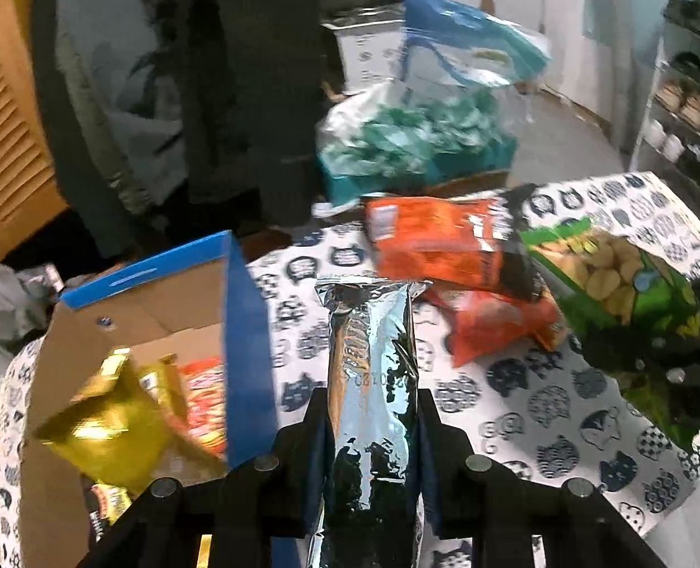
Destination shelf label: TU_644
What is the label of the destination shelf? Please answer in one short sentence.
The destination shelf label is TU_644.

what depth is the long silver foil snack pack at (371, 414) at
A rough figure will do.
9 cm from the camera.

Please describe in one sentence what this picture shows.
A black gripper is positioned over a table with a patterned white cloth, on which there are several colourful packets and an open cardboard box containing more packets.

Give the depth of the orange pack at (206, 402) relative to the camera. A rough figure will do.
Roughly 25 cm.

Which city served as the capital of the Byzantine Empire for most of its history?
Constantinople

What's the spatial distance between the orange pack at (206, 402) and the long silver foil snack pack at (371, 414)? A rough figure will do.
Roughly 20 cm in a straight line.

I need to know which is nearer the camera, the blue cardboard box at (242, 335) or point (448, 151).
The blue cardboard box at (242, 335), it seems.

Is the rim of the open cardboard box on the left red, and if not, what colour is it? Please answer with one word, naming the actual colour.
Blue

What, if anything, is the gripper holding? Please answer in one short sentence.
The gripper is holding a long, shiny silver foil packet.

